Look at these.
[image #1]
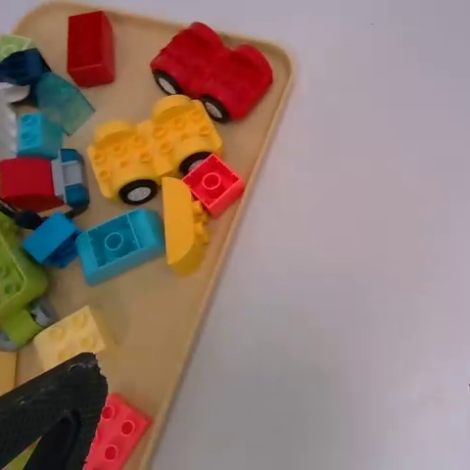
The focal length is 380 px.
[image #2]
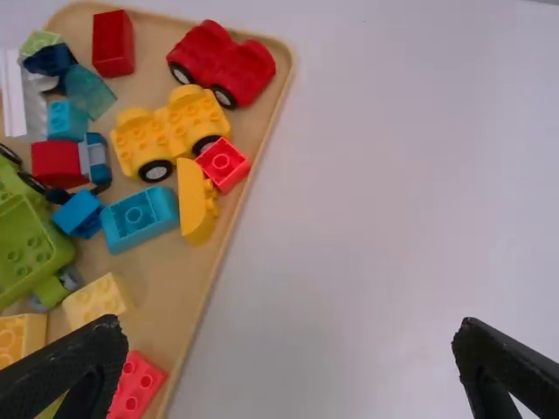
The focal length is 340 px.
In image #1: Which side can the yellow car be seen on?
Left.
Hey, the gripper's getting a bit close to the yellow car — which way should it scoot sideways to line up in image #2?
Left.
